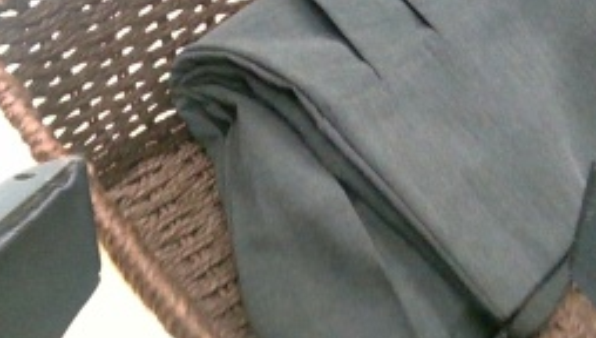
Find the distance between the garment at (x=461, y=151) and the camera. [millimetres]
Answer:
about 226 mm
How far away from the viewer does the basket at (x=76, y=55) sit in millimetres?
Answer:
about 237 mm
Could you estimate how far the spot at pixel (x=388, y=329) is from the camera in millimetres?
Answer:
about 198 mm
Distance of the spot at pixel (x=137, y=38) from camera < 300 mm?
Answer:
yes
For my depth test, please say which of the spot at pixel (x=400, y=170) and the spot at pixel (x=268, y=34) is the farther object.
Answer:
the spot at pixel (x=268, y=34)
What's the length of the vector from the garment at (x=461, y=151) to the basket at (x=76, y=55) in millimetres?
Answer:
about 181 mm
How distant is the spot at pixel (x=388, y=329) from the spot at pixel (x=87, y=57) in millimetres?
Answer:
about 183 mm
